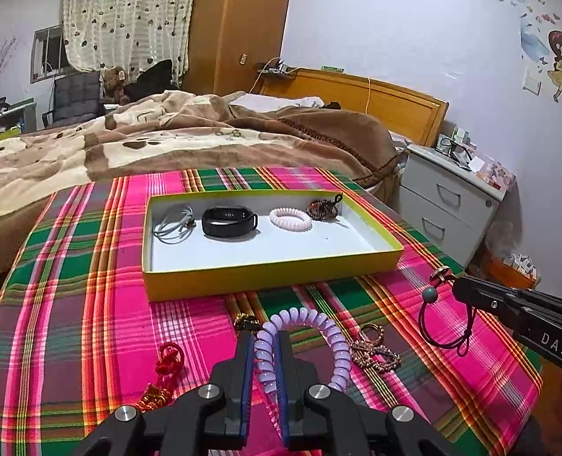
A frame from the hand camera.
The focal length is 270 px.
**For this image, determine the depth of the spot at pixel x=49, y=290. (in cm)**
18.9 centimetres

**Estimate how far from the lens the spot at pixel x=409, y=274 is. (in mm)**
318 millimetres

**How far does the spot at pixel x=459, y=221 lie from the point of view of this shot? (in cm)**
82.7 centimetres

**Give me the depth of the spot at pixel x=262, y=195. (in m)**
0.370 metres

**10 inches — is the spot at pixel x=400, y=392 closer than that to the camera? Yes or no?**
yes

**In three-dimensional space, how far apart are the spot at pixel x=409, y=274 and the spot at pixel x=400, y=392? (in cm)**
17.8 centimetres

